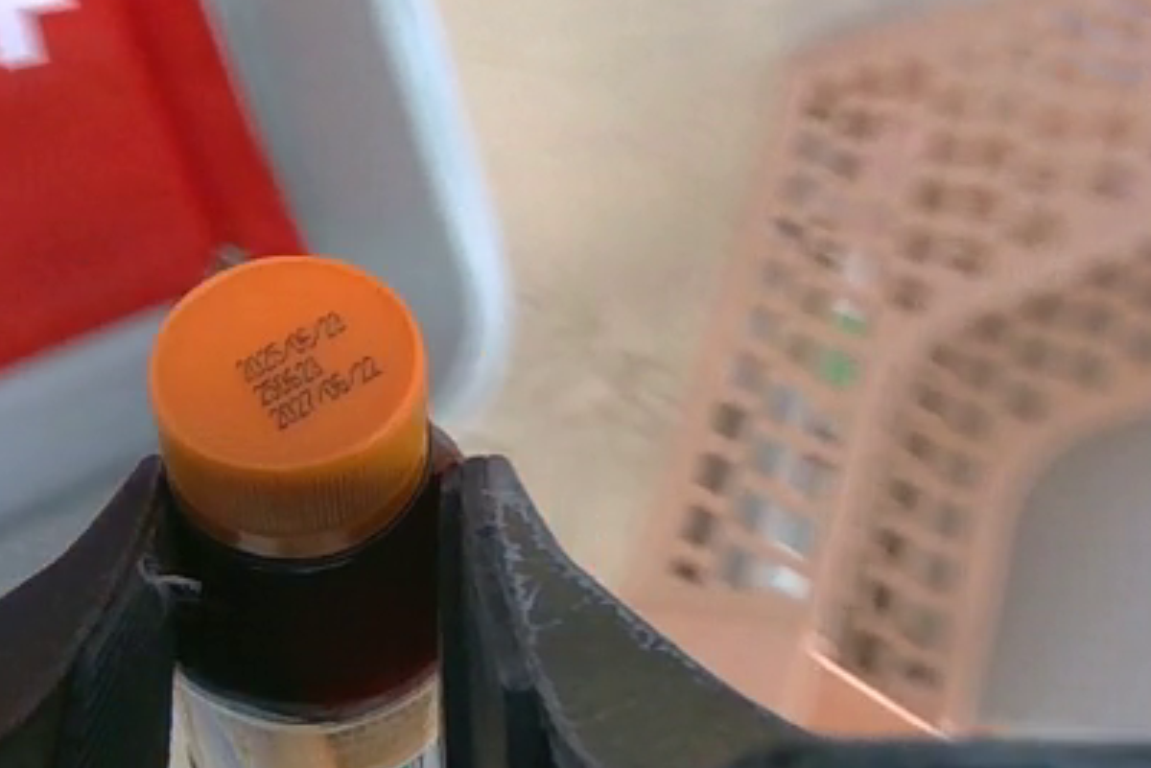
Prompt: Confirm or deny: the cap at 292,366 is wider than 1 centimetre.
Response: yes

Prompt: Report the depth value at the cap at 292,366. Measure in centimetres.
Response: 12.0 centimetres

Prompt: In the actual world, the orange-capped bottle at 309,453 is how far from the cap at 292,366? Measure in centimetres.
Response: 1.0 centimetres

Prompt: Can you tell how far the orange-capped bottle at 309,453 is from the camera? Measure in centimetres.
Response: 11.3 centimetres

